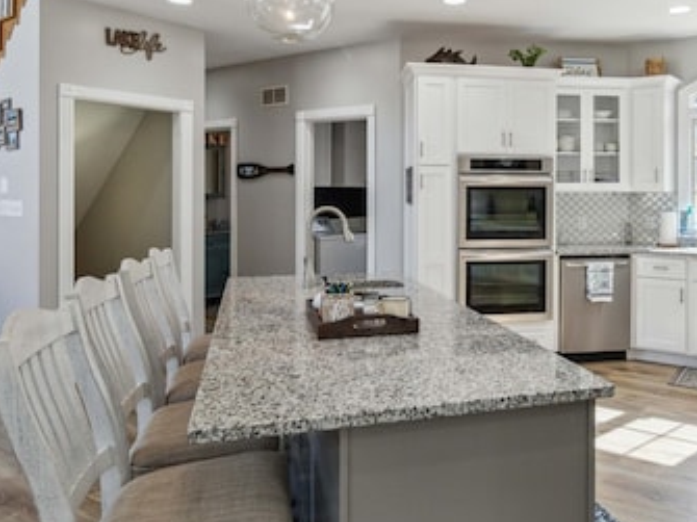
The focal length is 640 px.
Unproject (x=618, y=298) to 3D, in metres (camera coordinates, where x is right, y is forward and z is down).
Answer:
(2.18, 4.94, 0.31)

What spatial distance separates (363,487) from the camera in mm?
1333

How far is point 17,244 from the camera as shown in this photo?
16.3 ft

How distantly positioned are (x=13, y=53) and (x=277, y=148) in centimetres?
235

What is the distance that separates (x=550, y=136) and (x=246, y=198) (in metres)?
3.38

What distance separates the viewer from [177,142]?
5.41 m

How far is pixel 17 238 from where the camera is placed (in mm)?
4956

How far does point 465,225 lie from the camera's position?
15.9ft

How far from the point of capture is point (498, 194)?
4.85m

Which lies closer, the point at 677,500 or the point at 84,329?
the point at 84,329

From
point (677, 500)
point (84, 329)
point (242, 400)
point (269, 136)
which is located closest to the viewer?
point (242, 400)

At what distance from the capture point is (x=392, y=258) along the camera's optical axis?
5623 mm

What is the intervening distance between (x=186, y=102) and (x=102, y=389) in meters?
3.99

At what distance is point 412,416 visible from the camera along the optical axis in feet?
4.20

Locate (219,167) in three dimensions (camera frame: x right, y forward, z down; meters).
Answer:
(-1.68, 9.02, -1.27)

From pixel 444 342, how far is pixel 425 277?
3.03 metres

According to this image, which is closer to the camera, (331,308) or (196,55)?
(331,308)

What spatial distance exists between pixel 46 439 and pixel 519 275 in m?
3.98

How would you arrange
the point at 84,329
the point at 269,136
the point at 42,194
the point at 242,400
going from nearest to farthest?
the point at 242,400 < the point at 84,329 < the point at 42,194 < the point at 269,136

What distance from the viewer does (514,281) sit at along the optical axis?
16.0 feet

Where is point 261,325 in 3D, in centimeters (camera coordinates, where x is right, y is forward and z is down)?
(-27, 223, 21)

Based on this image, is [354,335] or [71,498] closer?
[71,498]

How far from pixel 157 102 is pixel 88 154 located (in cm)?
164
